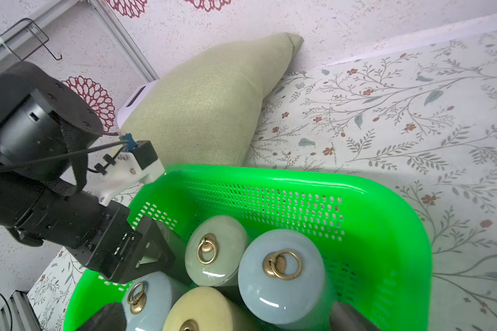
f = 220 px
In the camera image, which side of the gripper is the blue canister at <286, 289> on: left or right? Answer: right
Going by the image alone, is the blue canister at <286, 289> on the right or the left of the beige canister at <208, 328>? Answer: right
